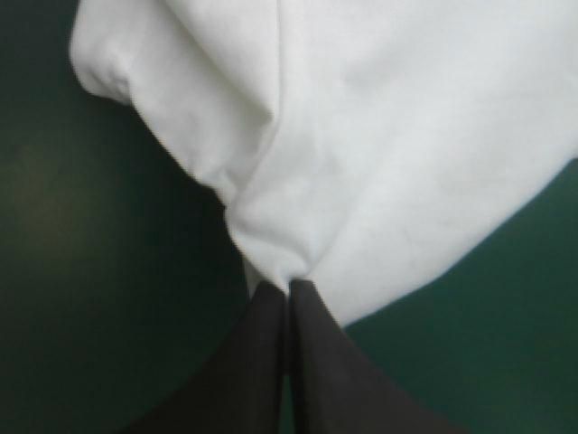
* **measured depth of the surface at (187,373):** 16.4 centimeters
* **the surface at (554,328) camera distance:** 17.7 centimeters
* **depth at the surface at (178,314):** 15.9 centimeters
